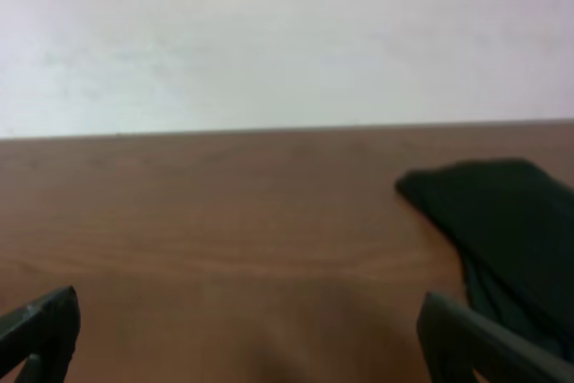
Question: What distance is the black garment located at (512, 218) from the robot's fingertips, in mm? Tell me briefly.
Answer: About 351 millimeters.

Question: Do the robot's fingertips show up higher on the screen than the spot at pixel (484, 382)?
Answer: Yes.

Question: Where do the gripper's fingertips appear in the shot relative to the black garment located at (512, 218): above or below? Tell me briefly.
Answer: In the shot, the gripper's fingertips are below the black garment located at (512, 218).

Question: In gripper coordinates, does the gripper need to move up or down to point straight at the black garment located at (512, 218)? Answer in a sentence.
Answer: Shift down.

